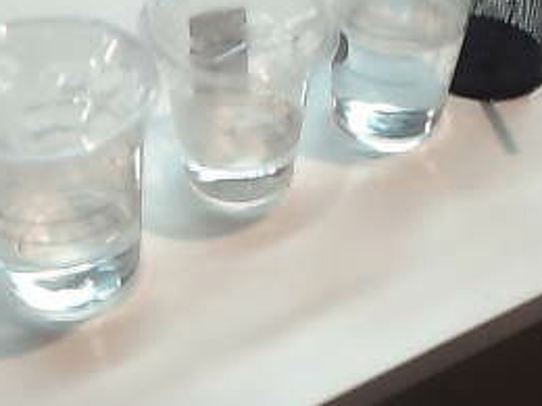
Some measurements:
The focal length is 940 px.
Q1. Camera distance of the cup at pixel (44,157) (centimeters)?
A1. Maybe 36.3 cm.

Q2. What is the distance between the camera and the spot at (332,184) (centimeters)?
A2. I'd say 52.2 cm.

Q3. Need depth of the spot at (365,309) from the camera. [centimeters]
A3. Maybe 46.6 cm.

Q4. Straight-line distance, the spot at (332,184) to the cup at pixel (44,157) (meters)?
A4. About 0.200 m, straight-line.

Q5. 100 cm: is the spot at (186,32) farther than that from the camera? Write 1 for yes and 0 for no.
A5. 0

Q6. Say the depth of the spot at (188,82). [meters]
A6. It's about 0.436 m away.

